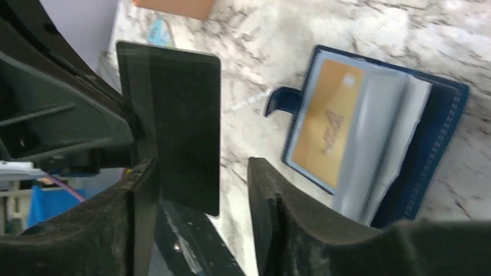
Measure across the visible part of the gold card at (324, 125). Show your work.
Actual size ≈ 8.5 cm
Opposite edges: (313, 175), (340, 63)
Size in the image = √((340 - 313)² + (175 - 63)²) = 115 px
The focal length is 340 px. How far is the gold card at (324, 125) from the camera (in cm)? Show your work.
Distance from the camera = focal length × actual size / size in the image = 340 × 8.5 / 115 = 25.1 cm
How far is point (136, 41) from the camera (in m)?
0.582
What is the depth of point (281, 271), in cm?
8.0
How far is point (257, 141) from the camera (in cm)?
32.9
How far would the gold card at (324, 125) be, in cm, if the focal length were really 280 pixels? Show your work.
Distance from the camera = focal length × actual size / size in the image = 280 × 8.5 / 115 = 20.7 cm
